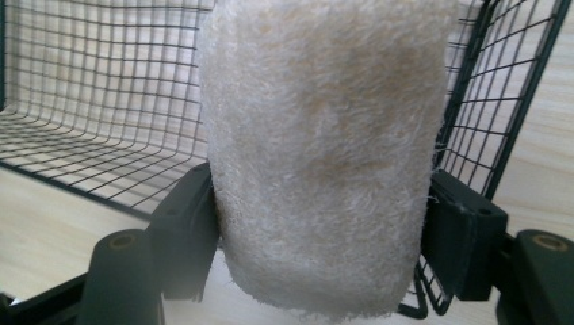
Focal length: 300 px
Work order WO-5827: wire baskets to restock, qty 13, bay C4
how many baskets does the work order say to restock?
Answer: The work order says to restock 13 baskets.
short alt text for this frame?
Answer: Wrist view of a gripper at work over a wire basket
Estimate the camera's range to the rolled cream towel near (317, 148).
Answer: 61 mm
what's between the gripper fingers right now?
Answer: A fluffy cream towel, folded or rolled
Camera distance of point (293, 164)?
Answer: 63 mm
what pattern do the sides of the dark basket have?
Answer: They're an open wire grid of small, roughly rectangular cells.
